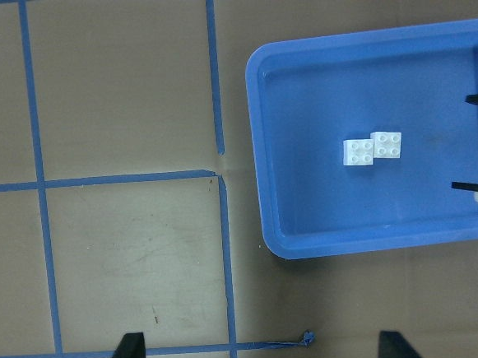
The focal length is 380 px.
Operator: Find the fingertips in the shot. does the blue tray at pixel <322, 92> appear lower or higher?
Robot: higher
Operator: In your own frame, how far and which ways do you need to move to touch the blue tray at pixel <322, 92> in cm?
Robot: right 9.9 centimeters, up 15.6 centimeters, forward 35.0 centimeters
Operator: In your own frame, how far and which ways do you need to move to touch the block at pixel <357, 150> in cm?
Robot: right 13.9 centimeters, up 8.2 centimeters, forward 32.9 centimeters
